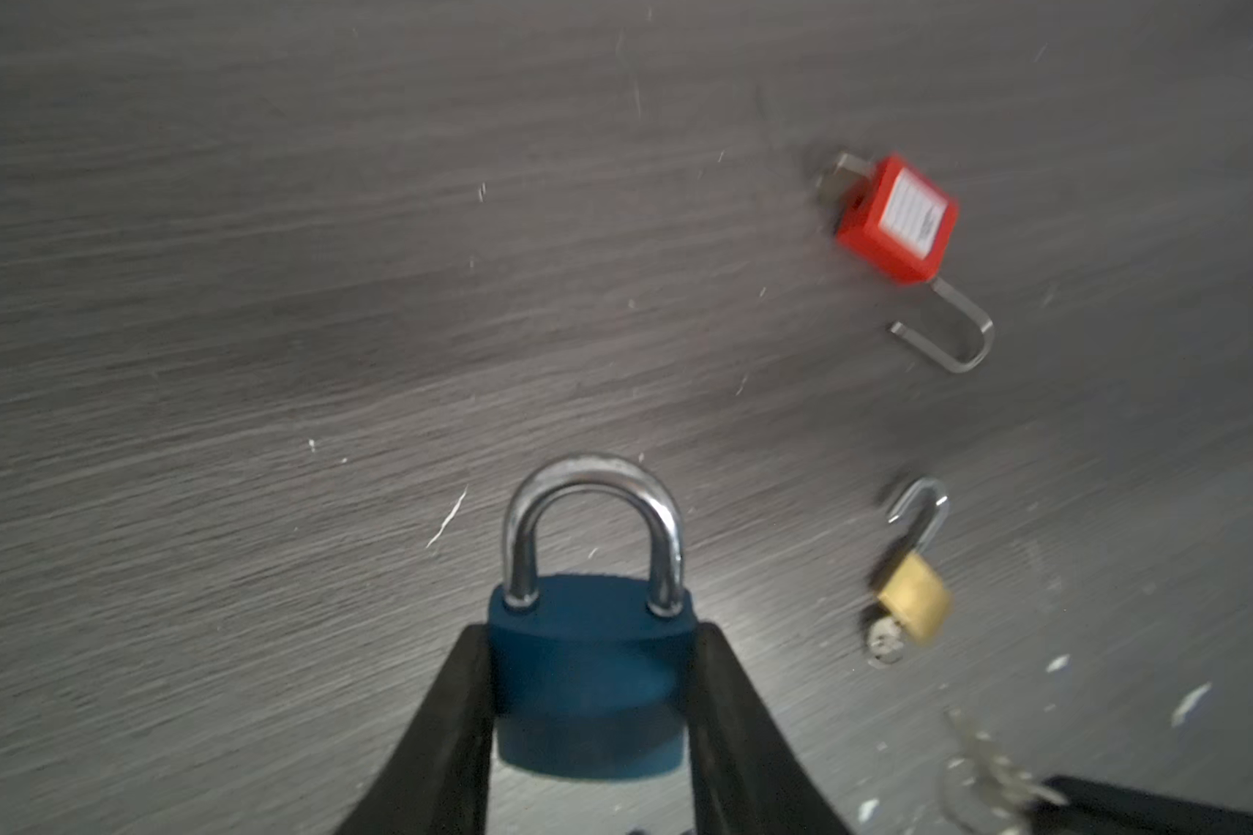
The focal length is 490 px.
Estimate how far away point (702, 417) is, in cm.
22.5
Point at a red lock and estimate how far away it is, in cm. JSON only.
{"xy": [898, 214], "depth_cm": 23.1}
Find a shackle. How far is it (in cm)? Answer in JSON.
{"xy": [604, 473], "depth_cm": 8.0}
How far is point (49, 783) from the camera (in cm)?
16.1
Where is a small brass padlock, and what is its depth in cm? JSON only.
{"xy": [913, 592], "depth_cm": 23.8}
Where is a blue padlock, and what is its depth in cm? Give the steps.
Pixel: (591, 638)
Edges: (576, 779), (608, 456)
Span in pixels = sqrt((608 - 576)^2 + (779 - 456)^2) = 325 px
True span ≈ 5.5 cm
Depth = focal length * true span / span in pixels = 490 * 5.5 / 325 = 8.3 cm
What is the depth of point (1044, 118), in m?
0.29
